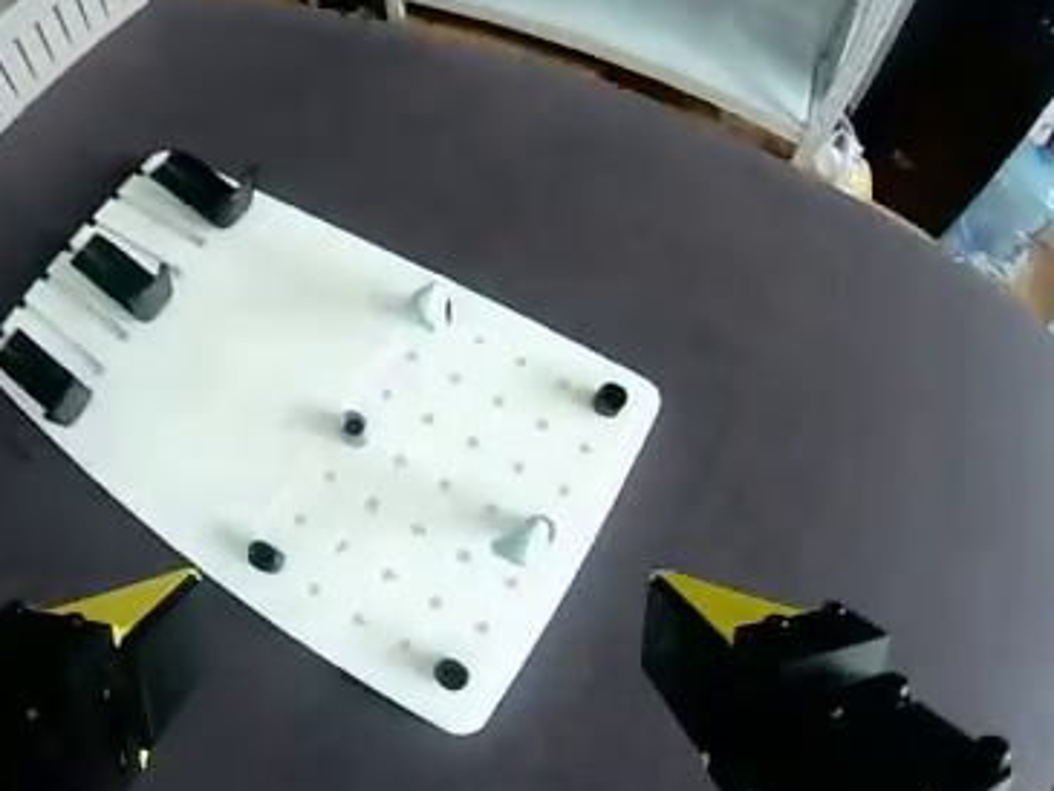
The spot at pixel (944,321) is 0.0 cm above the work surface.
